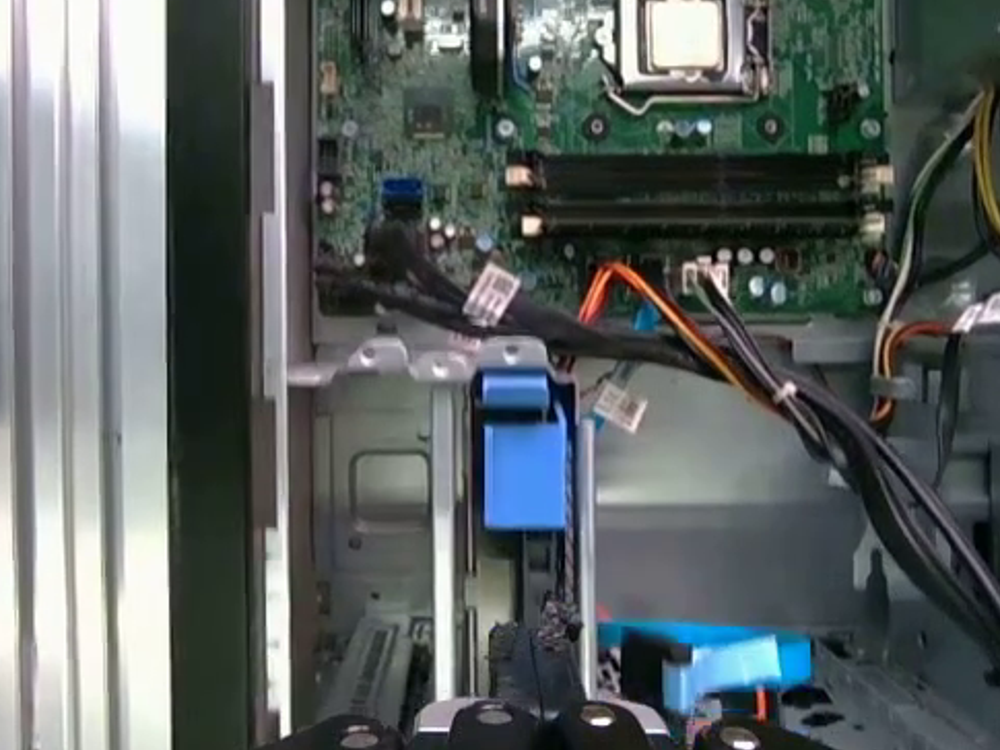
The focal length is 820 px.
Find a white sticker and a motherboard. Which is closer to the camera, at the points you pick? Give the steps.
White sticker: pixel (495, 287), depth ≈ 27.5 cm
Motherboard: pixel (601, 46), depth ≈ 34.8 cm
Depths: 27.5 < 34.8
Answer: white sticker
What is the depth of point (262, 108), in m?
0.195
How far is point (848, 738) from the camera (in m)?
0.284
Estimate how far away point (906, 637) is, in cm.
33.9
